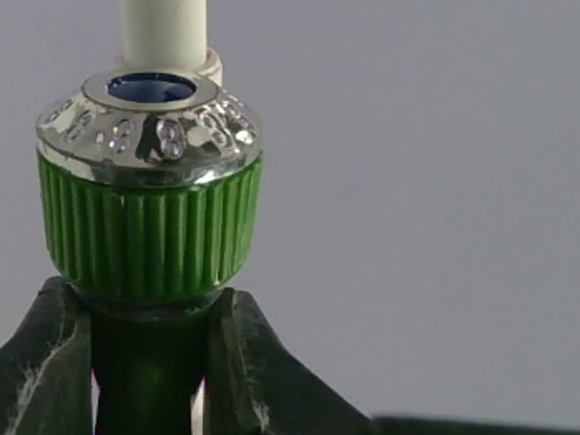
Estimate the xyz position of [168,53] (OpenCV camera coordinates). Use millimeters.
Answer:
(-34, -46, 197)

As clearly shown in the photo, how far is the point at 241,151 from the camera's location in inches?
4.32

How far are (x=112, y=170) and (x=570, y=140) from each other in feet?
2.176

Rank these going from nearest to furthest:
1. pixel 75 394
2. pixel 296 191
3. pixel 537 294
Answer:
1. pixel 75 394
2. pixel 296 191
3. pixel 537 294

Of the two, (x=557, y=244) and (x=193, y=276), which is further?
(x=557, y=244)

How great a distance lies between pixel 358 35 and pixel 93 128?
0.576 m

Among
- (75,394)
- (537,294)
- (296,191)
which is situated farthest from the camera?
(537,294)

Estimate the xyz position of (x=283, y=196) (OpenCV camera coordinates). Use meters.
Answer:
(-0.008, -0.019, 0.666)

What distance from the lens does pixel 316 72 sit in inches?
25.71

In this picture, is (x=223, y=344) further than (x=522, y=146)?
No

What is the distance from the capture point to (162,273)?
0.107 metres

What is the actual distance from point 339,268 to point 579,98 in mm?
264

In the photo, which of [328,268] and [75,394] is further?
[328,268]

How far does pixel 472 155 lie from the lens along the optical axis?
0.688 m

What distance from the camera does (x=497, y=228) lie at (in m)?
0.704

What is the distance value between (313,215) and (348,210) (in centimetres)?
3.2

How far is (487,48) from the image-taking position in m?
0.676

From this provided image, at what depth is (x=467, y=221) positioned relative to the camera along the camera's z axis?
69.8 centimetres

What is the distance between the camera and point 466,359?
720mm

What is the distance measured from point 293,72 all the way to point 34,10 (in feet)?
0.783

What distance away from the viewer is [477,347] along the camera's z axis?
2.363 ft

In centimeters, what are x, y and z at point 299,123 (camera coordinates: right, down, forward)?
(0.7, -8.5, 65.7)
